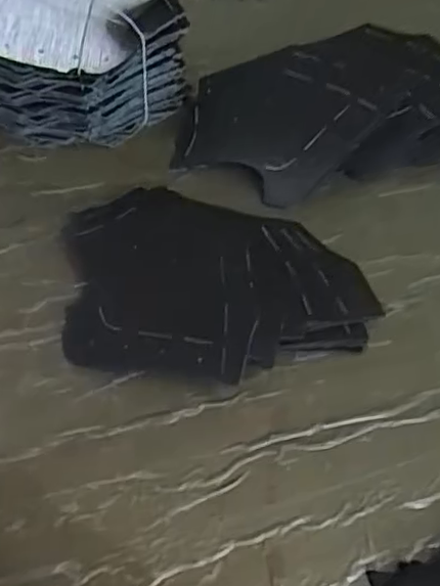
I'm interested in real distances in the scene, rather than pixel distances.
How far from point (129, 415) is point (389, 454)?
138mm

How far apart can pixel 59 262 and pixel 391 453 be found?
22.2 centimetres

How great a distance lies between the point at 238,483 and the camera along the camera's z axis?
32.8 centimetres

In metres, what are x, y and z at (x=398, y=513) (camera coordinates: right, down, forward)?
(0.087, 0.108, 0.324)

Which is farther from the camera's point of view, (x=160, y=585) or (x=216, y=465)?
(x=216, y=465)

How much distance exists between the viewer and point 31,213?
1.417ft

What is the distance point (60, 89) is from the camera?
16.94 inches

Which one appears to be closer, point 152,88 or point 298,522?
point 298,522

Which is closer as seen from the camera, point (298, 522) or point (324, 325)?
point (298, 522)

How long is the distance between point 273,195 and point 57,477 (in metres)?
0.23

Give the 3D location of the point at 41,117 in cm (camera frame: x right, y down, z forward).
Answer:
(-12.4, -12.3, 45.1)

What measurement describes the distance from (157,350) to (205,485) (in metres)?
0.07

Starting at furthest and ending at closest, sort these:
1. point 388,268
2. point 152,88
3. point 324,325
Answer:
point 152,88 → point 388,268 → point 324,325

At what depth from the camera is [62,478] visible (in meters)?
0.32

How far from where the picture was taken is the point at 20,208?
434 mm

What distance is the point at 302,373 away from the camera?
1.213 feet

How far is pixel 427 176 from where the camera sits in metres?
0.48

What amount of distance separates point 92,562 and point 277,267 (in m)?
0.19

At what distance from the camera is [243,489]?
32.7 centimetres

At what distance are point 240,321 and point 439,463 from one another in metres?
0.13

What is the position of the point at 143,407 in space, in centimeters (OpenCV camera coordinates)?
(-4.1, 6.1, 35.1)

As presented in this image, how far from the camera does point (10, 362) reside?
0.36m

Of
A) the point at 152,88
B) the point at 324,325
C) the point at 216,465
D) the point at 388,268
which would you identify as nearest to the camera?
the point at 216,465
